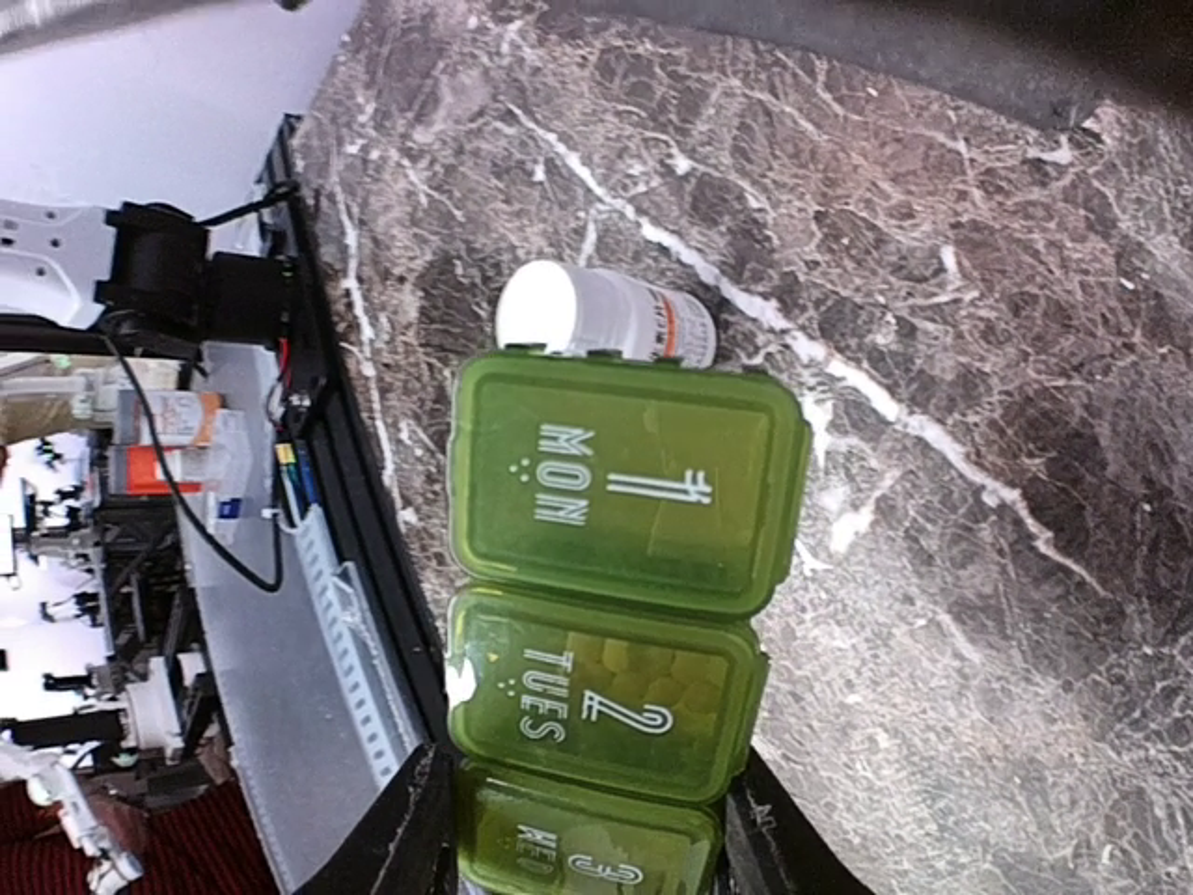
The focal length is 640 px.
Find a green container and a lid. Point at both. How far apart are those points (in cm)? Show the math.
Green container: pixel (535, 834), depth ≈ 8.3 cm
Lid: pixel (644, 483), depth ≈ 7.1 cm
Gap in the image plane ≈ 5.5 cm
Depth gap = 8.3 - 7.1 = 1.2 cm
Total distance = sqrt(gap in the image plane^2 + depth gap^2) = sqrt(5.5^2 + 1.2^2) = 5.6 cm
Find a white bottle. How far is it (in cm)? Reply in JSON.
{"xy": [565, 308], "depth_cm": 14.6}
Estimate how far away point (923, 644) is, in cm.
14.1
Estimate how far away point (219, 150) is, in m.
0.490
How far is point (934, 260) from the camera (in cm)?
13.9
